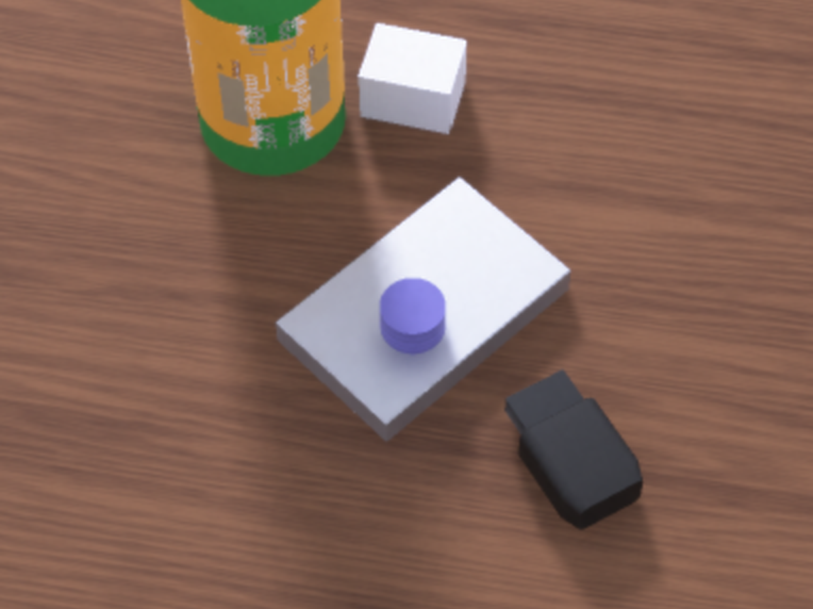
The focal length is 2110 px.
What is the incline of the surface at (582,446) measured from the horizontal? about 0°
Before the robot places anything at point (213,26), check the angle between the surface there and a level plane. about 90°
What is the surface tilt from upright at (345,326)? about 90°
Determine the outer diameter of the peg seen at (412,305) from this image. about 2.0 cm
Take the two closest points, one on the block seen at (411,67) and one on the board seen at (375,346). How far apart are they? about 2.5 cm
